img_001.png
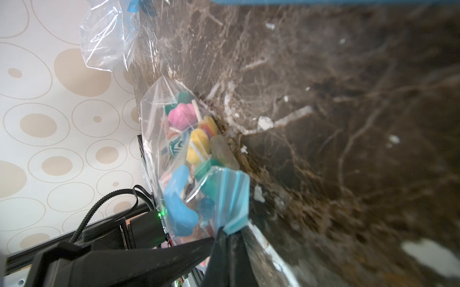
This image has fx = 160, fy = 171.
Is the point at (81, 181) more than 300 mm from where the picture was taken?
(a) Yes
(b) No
(a) Yes
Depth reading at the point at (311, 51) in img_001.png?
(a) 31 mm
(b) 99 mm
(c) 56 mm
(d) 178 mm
(c) 56 mm
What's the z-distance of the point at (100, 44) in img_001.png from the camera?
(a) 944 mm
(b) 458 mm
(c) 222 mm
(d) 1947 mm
(c) 222 mm
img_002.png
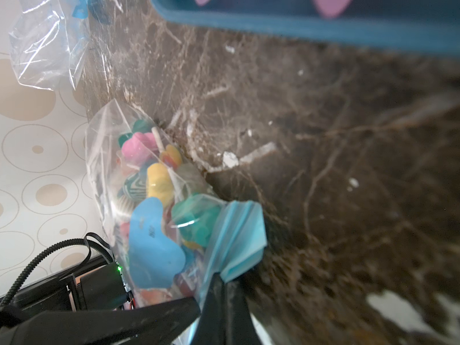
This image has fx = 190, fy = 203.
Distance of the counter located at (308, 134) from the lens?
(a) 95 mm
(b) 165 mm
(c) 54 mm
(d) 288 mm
(c) 54 mm
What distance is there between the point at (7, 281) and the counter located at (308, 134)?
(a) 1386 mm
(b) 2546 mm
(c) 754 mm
(c) 754 mm
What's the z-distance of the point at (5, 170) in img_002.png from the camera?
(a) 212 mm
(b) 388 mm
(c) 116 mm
(b) 388 mm
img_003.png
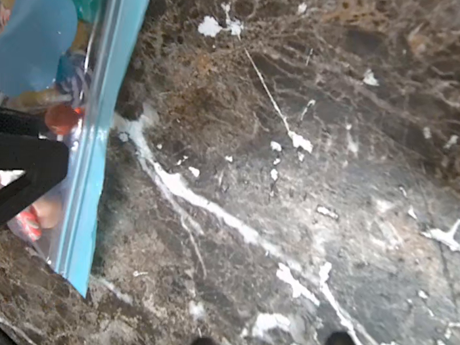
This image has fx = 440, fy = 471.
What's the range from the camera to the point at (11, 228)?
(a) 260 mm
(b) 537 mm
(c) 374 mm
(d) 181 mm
(a) 260 mm
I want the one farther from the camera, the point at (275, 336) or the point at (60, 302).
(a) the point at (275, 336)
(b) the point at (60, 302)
(b) the point at (60, 302)
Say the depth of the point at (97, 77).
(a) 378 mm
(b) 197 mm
(b) 197 mm
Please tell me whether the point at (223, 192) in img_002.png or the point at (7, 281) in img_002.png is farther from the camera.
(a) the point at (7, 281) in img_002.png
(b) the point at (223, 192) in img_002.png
(a) the point at (7, 281) in img_002.png
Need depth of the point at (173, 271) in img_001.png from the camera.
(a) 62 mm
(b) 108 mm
(b) 108 mm
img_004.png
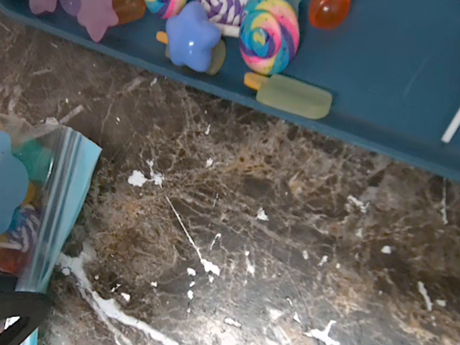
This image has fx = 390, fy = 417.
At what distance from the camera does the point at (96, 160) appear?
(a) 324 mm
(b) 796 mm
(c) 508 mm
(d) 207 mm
(d) 207 mm
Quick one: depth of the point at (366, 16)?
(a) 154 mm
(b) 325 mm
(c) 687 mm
(a) 154 mm
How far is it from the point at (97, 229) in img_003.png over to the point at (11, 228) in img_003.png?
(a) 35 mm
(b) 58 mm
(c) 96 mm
(b) 58 mm
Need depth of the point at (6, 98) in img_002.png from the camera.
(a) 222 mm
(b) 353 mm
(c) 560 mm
(b) 353 mm
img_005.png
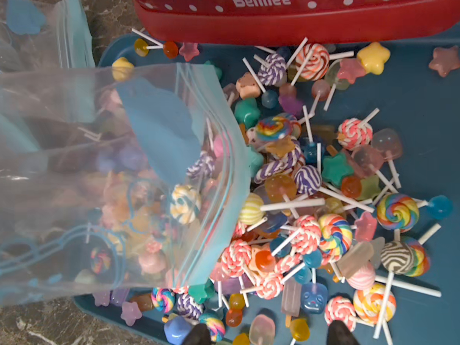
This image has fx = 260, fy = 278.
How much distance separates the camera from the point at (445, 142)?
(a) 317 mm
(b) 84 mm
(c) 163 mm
(c) 163 mm
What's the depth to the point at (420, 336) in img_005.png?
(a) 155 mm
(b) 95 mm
(a) 155 mm
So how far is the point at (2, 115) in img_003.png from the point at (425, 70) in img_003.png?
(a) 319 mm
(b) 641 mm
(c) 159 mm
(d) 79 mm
(c) 159 mm
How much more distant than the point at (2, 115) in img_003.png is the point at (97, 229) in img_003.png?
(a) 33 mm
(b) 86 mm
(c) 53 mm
(c) 53 mm
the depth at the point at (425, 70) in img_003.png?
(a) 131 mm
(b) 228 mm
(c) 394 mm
(a) 131 mm
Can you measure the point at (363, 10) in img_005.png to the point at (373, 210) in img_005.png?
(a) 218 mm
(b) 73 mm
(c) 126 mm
(c) 126 mm
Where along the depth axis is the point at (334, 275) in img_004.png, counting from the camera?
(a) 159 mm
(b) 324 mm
(a) 159 mm
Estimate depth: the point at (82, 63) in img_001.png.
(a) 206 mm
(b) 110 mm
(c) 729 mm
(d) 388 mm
(d) 388 mm
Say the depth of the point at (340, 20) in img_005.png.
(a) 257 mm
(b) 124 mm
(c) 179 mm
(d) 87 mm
(c) 179 mm
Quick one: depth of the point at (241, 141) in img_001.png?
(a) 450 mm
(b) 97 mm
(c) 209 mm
(b) 97 mm
